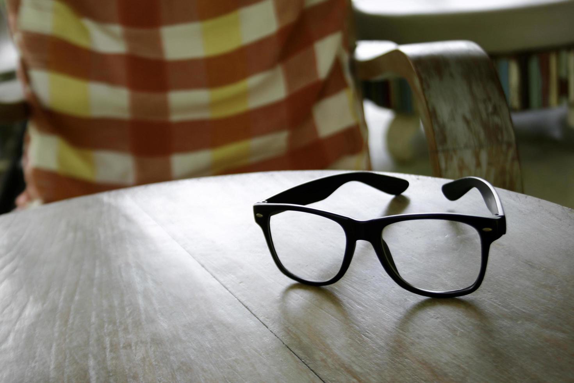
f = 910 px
Tell me how long the black eyeglasses is, end to end.
a) 7.8 cm b) 24.5 cm c) 13.8 cm d) 4.4 cm
c)
What is the Euclidean distance between the eyeglass temple arm at pixel (334, 184) and the black eyeglasses at pixel (391, 237)?
a) 16.0 cm b) 7.8 cm
b)
Measure the eyeglass frame for me, longest side.
a) 14.0 cm b) 29.8 cm
a)
In terms of distance to the camera, which is greater: the eyeglass frame or the eyeglass temple arm at pixel (334, 184)?
a) the eyeglass temple arm b) the eyeglass frame
a)
